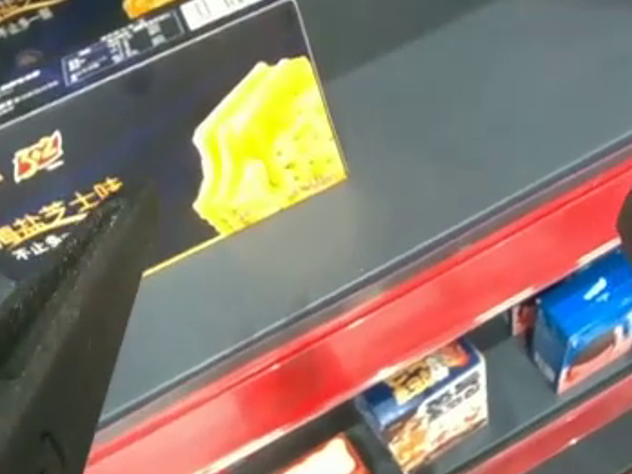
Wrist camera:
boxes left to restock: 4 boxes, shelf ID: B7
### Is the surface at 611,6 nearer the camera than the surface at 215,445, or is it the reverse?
the surface at 215,445

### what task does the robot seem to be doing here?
picking or placing boxed snacks on a shelf

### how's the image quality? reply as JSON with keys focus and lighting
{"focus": "soft, slightly blurry", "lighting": "adequate, with some glare"}

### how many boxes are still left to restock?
4 boxes

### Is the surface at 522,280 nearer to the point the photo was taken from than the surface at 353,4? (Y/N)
Y

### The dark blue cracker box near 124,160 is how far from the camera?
24.6 centimetres

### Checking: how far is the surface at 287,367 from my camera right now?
26.5 centimetres

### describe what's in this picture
A wrist camera view of a store-style shelf with a red edge, a dark snack box with a yellow cracker picture on top, and more colorful packages on the shelf below, with dark gripper parts at the sides.

